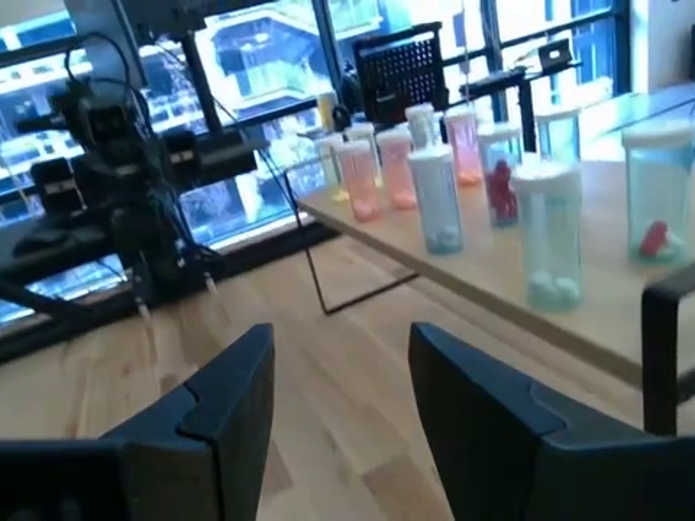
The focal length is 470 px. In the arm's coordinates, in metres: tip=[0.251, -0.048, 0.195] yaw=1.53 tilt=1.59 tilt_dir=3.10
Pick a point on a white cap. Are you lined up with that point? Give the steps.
White cap: at (669, 132)
Spot straight below the gripper: below the picture
Gap right in the picture: about 0.149 m
Gap up in the picture: about 0.107 m
Picture right, in the arm's axes = (cos(yaw), sin(yaw)) = (cos(1.53), sin(1.53)) = (0.041, 0.999)
Picture up, in the arm's axes = (-sin(yaw), cos(yaw)) = (-0.999, 0.041)
Move = gap right * picture right + gap up * picture up = 0.149 * (0.041, 0.999) + 0.107 * (-0.999, 0.041) = (-0.101, 0.153) m
Goal = tip + move = (0.251, -0.048) + (-0.101, 0.153) = (0.150, 0.105) m
Distance to move = sqrt((-0.101)^2 + 0.153^2) = 0.183 m
Lined up (within 0.02 m)? 0.183 >= 0.02, so no
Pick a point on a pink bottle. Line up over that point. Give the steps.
Pink bottle: at (393, 139)
Spot straight below the gripper: below the picture
Gap right in the picture: about 0.059 m
Gap up in the picture: about 0.275 m
Picture right, in the arm's axes = (cos(yaw), sin(yaw)) = (cos(1.53), sin(1.53)) = (0.041, 0.999)
Picture up, in the arm's axes = (-sin(yaw), cos(yaw)) = (-0.999, 0.041)
Move = gap right * picture right + gap up * picture up = 0.059 * (0.041, 0.999) + 0.275 * (-0.999, 0.041) = (-0.272, 0.070) m
Goal = tip + move = (0.251, -0.048) + (-0.272, 0.070) = (-0.021, 0.022) m
Distance to move = sqrt((-0.272)^2 + 0.070^2) = 0.281 m
Already lined up (within 0.02 m)? 0.281 >= 0.02, so no
